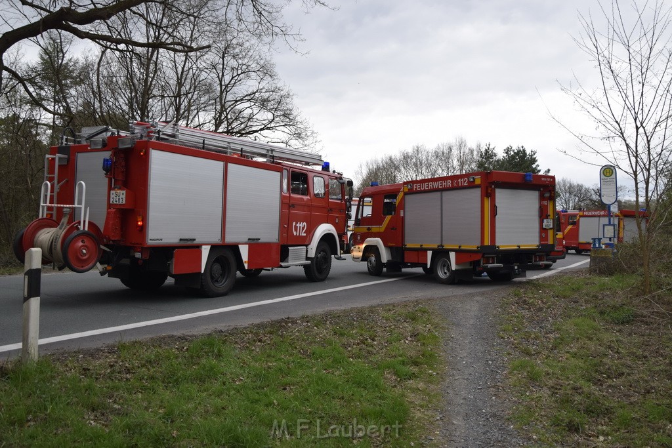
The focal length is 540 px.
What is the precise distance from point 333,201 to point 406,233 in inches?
96.2

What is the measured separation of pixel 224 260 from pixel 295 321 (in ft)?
13.5

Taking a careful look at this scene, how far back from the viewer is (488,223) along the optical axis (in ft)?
42.6

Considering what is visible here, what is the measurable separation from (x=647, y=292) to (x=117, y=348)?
335 inches

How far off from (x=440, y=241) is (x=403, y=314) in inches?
239

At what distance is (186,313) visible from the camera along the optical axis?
8742 millimetres

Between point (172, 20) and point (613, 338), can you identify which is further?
point (172, 20)

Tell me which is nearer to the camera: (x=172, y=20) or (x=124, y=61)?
(x=172, y=20)

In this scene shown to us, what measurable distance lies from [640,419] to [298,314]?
5060 millimetres

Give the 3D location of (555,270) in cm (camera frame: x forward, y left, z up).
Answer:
(1919, -787, -167)

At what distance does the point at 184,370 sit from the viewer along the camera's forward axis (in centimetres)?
514

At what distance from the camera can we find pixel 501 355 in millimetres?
6754

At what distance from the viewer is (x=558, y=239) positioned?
74.4 ft

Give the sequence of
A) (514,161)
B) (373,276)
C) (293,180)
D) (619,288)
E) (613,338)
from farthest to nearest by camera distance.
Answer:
1. (514,161)
2. (373,276)
3. (293,180)
4. (619,288)
5. (613,338)

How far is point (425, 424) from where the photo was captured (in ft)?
16.0

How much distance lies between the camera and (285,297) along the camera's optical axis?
1092 centimetres

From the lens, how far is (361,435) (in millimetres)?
4512

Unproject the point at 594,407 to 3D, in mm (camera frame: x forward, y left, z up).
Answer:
(5285, -2551, -1808)

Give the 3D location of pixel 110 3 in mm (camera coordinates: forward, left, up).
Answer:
(11969, 5042, 4932)

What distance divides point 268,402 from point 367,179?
2292 inches

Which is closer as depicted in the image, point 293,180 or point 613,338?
point 613,338

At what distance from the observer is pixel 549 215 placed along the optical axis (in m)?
14.1

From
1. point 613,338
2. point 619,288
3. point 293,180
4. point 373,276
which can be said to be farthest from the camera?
point 373,276
